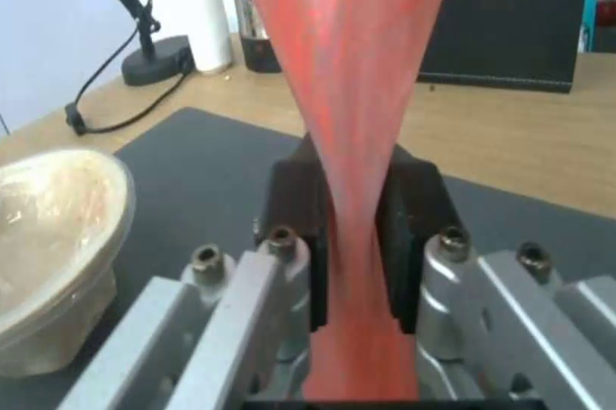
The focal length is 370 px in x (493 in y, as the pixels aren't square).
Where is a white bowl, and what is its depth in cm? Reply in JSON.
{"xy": [41, 226], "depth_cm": 29.8}
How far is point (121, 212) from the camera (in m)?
0.230
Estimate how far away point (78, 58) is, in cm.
100.1
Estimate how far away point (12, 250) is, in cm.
28.8
